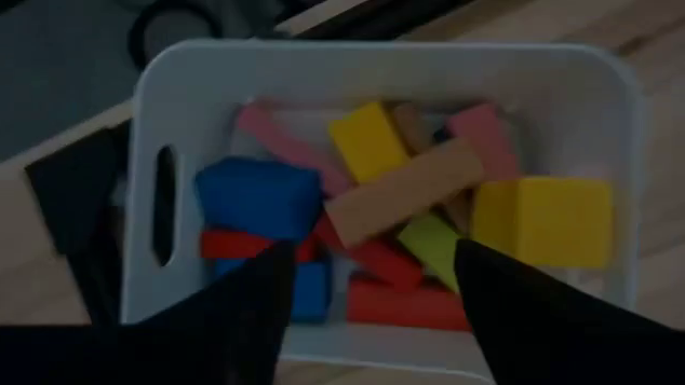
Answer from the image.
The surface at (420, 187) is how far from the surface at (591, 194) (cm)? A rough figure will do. Estimated: 7 cm.
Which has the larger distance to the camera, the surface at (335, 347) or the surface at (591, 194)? The surface at (335, 347), it's more distant.
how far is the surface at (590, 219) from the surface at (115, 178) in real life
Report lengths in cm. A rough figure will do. Best guess: 25 cm.
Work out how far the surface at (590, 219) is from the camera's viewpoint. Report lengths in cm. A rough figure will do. About 13 cm.
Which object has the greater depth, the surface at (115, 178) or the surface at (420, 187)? The surface at (115, 178) is the more distant one.
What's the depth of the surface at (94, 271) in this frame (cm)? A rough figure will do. Its depth is about 22 cm.
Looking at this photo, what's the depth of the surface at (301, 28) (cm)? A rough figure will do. 21 cm.
